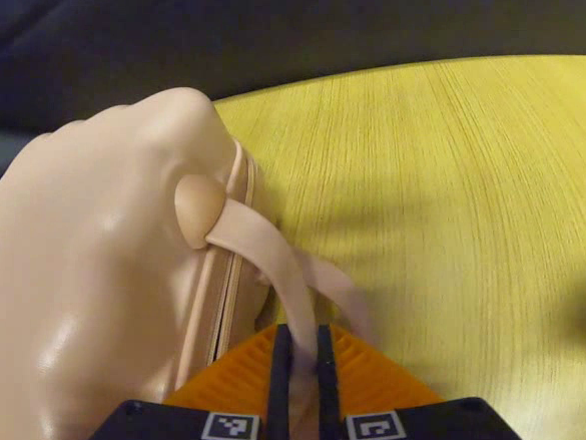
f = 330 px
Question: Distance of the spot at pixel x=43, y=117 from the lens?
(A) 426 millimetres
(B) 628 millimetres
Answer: (A) 426 millimetres

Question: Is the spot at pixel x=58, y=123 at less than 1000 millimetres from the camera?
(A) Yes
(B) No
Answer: (A) Yes

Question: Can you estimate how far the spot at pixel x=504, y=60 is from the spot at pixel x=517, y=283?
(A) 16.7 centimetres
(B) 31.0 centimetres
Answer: (B) 31.0 centimetres

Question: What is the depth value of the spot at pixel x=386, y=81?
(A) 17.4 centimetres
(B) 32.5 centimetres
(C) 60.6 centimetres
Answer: (B) 32.5 centimetres

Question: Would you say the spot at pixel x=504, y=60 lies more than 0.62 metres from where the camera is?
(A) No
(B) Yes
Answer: (A) No

